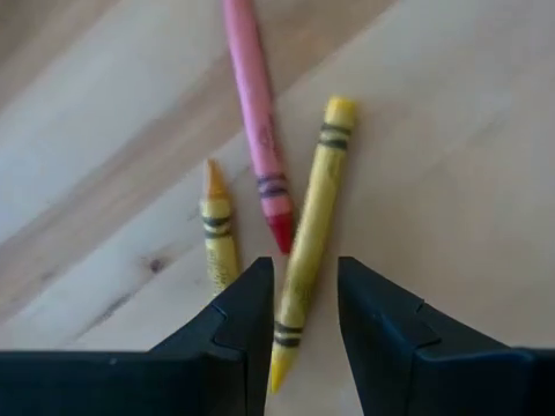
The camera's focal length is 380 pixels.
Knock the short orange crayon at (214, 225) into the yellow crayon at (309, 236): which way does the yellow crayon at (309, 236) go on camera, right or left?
Right
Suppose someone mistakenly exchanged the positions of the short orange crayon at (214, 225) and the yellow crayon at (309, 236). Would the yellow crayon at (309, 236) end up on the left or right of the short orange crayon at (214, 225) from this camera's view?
Left
